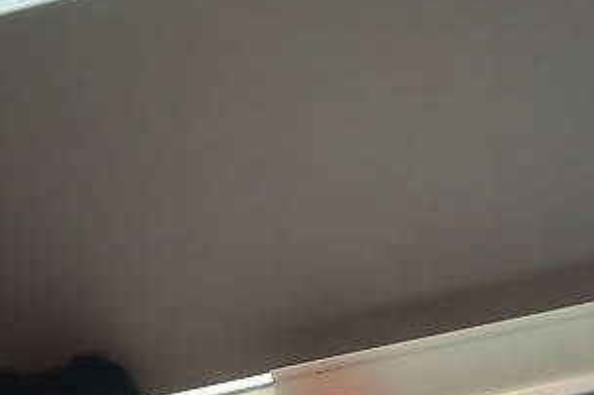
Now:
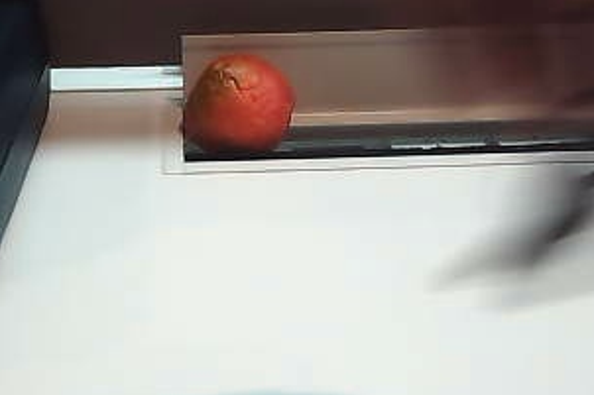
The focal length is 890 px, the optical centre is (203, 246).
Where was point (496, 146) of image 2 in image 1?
out of view
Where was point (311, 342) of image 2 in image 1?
out of view
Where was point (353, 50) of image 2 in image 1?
[440, 351]
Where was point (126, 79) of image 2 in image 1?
[223, 391]
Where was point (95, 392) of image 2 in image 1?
out of view
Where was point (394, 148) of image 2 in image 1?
out of view
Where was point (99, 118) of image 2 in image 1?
out of view
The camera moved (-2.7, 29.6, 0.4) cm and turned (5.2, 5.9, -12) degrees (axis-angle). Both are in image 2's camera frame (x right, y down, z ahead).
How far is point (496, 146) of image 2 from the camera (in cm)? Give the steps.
In image 1: out of view, so can't triangulate
Depth ≈ 57.6 cm
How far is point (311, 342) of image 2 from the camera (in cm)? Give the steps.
In image 1: out of view, so can't triangulate
Depth ≈ 39.4 cm
